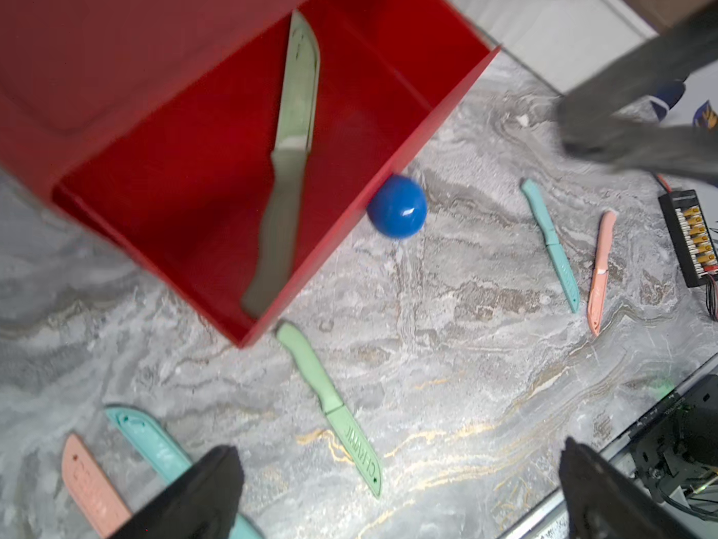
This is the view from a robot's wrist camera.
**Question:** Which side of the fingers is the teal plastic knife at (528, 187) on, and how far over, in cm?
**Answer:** Right 16.1 cm

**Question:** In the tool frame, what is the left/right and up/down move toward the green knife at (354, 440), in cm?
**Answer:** Left 4.5 cm, down 18.4 cm

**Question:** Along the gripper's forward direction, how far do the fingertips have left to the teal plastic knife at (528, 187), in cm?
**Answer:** About 37.6 cm

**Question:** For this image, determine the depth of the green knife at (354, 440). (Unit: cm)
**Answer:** About 31.6 cm

